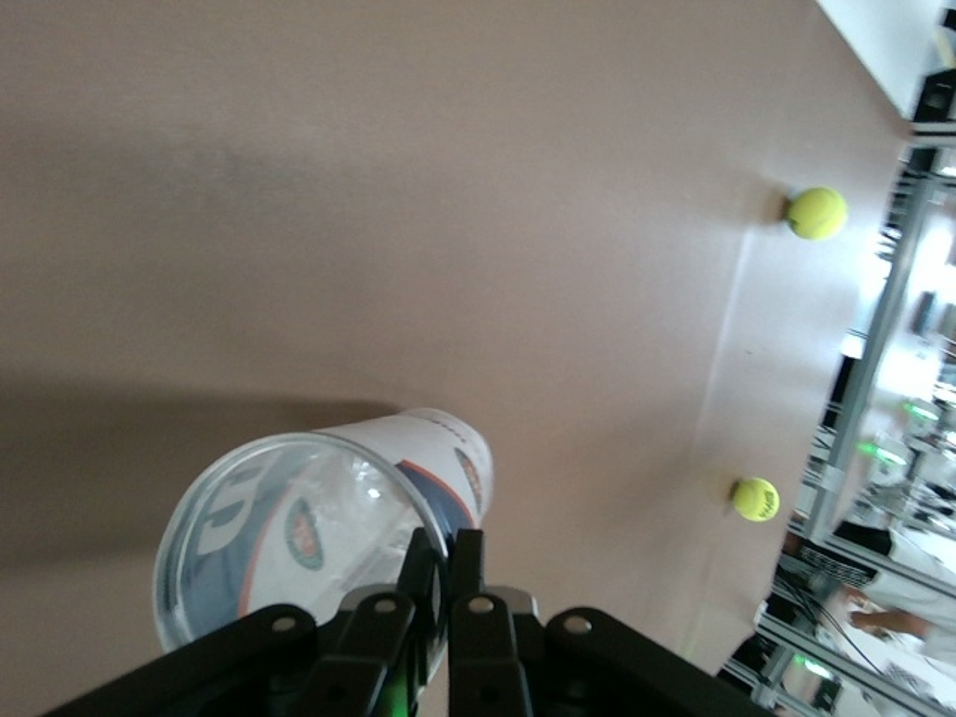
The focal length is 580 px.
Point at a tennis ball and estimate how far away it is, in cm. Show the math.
Pixel: (817, 209)
Edge pixels: (806, 192), (828, 236)
Span in the image = √((828 − 806)² + (236 − 192)²) = 49 px
True span ≈ 6.5 cm
Depth = focal length × true span / span in the image = 580 × 6.5 / 49 = 76.9 cm
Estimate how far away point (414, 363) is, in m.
0.350
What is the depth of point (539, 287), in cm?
42.1
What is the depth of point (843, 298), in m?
1.206
